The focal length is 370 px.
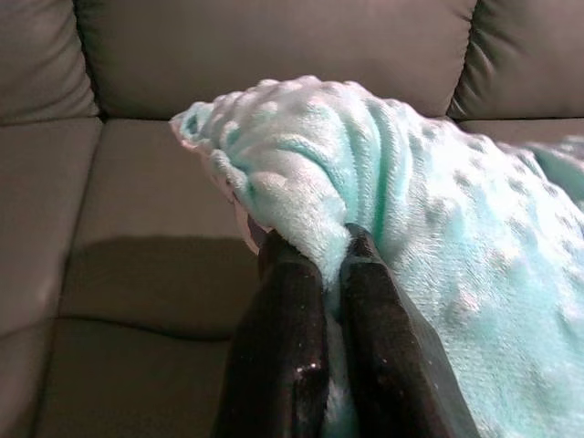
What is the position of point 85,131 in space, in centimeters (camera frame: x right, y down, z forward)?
(-27.1, -11.0, 47.4)

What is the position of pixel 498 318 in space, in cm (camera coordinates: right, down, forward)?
(5.3, 2.7, 9.6)

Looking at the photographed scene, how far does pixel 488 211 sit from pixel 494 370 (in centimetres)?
5.8

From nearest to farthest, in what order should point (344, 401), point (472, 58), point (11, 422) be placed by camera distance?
point (344, 401), point (11, 422), point (472, 58)

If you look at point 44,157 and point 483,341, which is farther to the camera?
point 44,157

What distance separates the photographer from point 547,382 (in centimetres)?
8.8

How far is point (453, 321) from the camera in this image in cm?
9.4

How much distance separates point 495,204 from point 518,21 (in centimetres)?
54.0

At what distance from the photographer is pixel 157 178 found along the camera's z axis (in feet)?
1.429

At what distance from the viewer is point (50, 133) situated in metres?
0.459

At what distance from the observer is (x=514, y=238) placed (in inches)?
4.76

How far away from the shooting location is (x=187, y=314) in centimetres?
35.0

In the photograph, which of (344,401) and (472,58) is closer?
(344,401)

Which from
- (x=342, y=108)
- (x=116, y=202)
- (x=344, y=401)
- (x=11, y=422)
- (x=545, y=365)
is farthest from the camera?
(x=116, y=202)

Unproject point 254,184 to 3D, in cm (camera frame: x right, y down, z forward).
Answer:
(-1.1, -0.8, 9.5)

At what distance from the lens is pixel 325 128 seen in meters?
0.110

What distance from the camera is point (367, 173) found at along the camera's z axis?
11.3cm

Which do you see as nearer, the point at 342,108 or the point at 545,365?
the point at 545,365

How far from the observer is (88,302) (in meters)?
0.341

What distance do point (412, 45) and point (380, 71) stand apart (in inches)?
2.25

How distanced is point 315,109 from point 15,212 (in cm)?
40.5

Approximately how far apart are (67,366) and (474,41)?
0.635 m

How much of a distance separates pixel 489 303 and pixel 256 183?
6.9 centimetres
